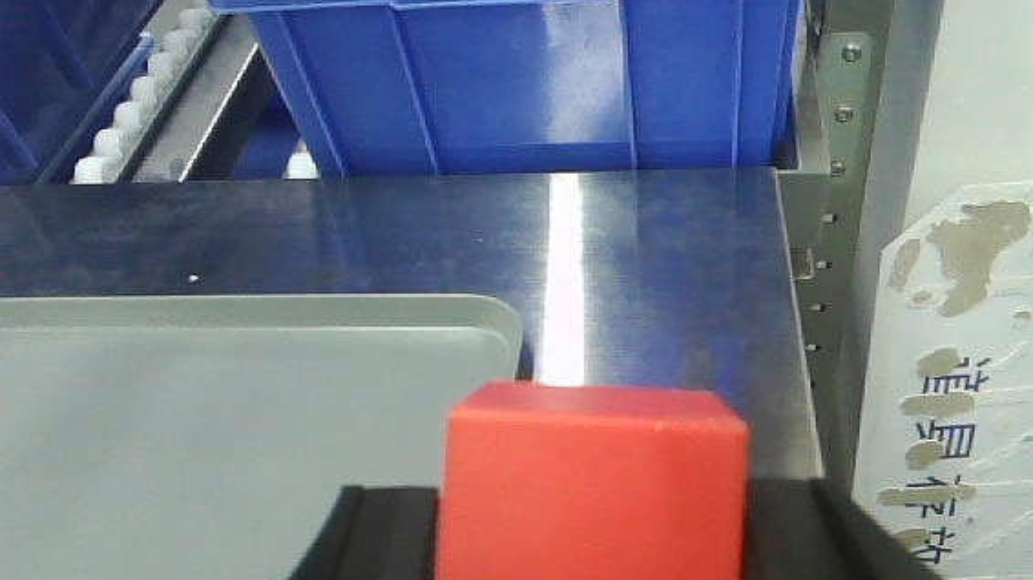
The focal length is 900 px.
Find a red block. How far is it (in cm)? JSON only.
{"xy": [595, 566], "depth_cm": 10.0}
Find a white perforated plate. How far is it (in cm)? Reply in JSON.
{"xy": [1021, 402], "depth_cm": 95.0}
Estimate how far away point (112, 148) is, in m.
0.723
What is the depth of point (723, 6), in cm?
50.9
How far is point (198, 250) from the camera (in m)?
0.555
